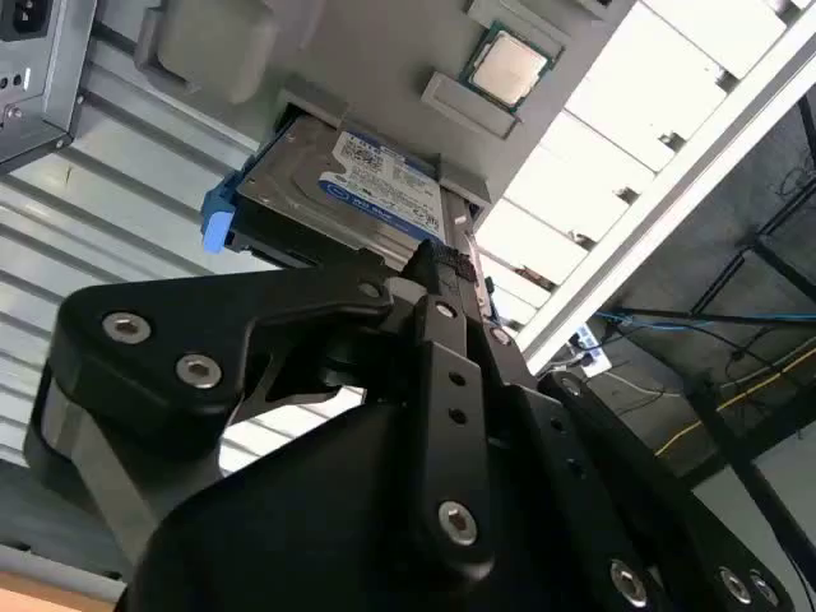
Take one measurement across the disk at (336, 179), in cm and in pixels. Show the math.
Physical size ≈ 8.3 cm
Edges: (269, 149), (447, 230)
Size in the image = √((447 - 269)² + (230 - 149)²) = 196 px
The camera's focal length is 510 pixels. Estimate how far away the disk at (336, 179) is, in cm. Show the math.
Distance from the camera = focal length × physical size / size in the image = 510 × 8.3 / 196 = 21.6 cm
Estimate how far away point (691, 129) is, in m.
0.301
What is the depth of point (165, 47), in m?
0.150
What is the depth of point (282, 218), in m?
0.171
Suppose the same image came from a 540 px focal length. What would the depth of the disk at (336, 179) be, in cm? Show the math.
Distance from the camera = focal length × physical size / size in the image = 540 × 8.3 / 196 = 22.9 cm
